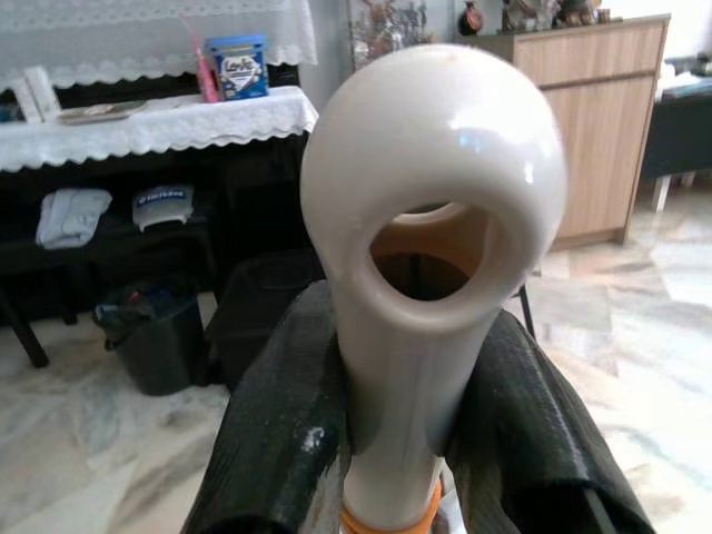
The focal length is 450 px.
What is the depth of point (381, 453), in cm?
7.7
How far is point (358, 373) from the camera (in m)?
0.066
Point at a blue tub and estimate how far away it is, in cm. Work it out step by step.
Position in the image: (237, 68)
Endpoints: (215, 69), (266, 65)
Size in pixels = sqrt((266 - 215)**2 + (69 - 65)**2) = 51 px
True size ~ 13.9 cm
Distance = focal length * true size / size in pixels = 450 * 13.9 / 51 = 122.6 cm
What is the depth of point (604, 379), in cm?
118.0
